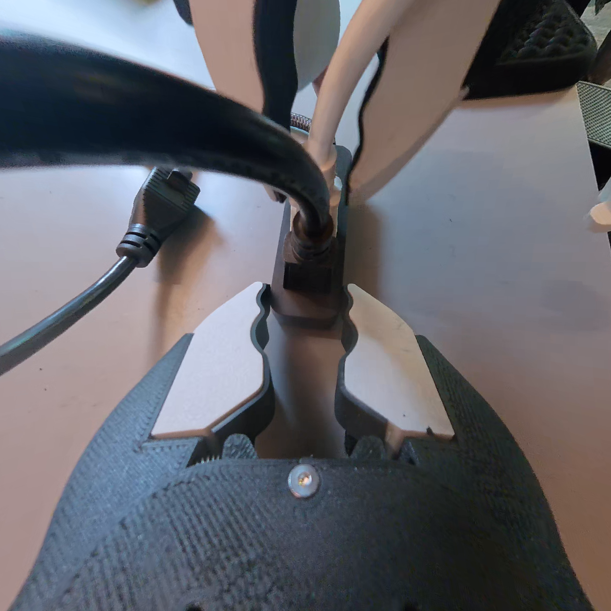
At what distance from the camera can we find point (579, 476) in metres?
0.131

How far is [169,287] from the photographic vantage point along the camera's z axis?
0.527 ft

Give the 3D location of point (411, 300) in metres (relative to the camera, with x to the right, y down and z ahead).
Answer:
(0.067, -0.003, 0.161)

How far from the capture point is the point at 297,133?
19.8cm

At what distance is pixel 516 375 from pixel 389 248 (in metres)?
0.105

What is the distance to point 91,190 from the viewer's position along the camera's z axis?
18.3 cm

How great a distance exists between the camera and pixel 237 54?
2.86 inches

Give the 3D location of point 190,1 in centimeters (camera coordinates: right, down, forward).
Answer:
(-3.0, -7.9, 6.7)

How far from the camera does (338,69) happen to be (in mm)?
64

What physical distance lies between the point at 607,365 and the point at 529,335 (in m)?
0.045

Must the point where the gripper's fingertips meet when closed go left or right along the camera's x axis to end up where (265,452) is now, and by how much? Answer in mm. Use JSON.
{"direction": "left", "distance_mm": 20}

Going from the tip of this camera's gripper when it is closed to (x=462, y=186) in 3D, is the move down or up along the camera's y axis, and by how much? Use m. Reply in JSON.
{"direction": "up", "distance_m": 0.079}

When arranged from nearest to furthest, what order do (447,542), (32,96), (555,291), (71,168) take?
(32,96) → (447,542) → (555,291) → (71,168)

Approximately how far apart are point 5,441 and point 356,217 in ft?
0.773

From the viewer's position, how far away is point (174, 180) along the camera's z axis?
15.5 centimetres

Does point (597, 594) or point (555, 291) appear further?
point (555, 291)

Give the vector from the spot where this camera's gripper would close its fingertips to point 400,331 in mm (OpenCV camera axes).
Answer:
(35, 19, -50)

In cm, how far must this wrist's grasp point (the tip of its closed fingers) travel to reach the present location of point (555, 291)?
16.2

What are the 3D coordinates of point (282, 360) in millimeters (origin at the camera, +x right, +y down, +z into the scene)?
(-13, 31, 147)

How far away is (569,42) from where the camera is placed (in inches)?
8.42

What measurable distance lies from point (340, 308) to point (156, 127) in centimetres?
11.3

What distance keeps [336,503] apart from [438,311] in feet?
0.459

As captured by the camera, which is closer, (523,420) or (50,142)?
(50,142)

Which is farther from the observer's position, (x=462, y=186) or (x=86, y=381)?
(x=462, y=186)

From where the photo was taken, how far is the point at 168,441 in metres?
0.060

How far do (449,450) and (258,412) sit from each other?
48 mm

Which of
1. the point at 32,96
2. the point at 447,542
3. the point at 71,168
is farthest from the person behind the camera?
the point at 71,168
